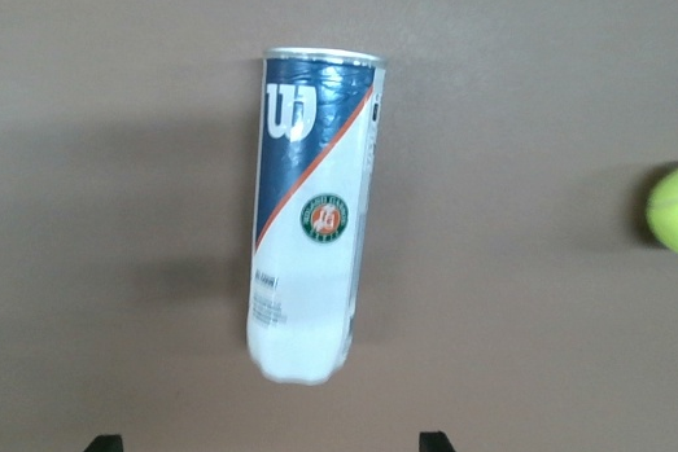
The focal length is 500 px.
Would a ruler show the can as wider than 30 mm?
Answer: Yes
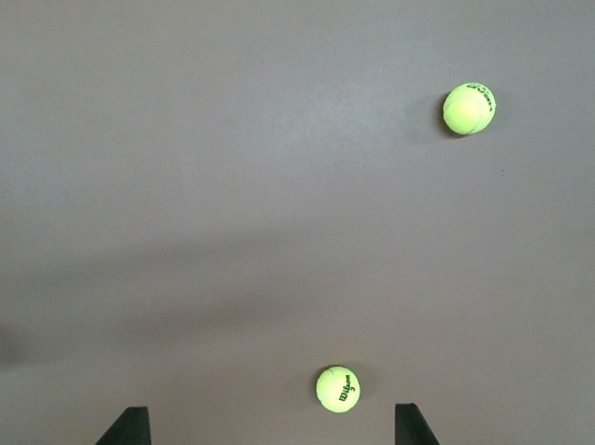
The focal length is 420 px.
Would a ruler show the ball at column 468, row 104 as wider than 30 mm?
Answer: Yes
